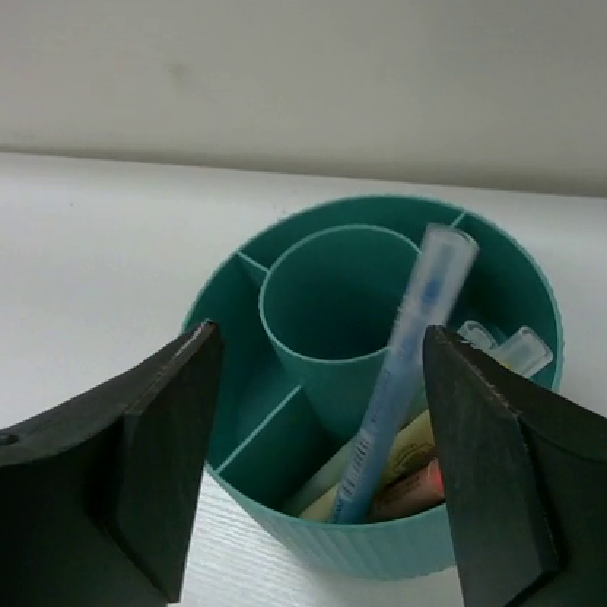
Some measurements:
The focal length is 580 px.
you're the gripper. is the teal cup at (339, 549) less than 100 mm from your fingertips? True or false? True.
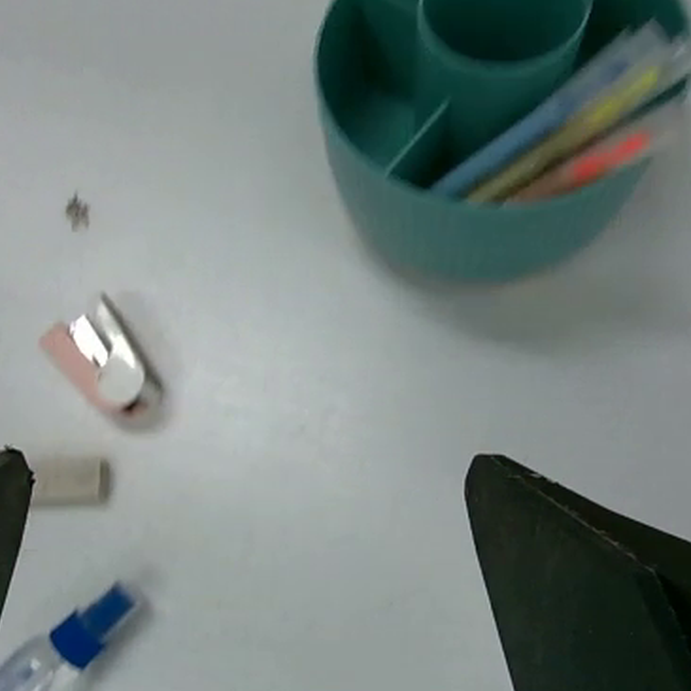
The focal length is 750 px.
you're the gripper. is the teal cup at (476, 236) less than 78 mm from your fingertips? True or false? False.
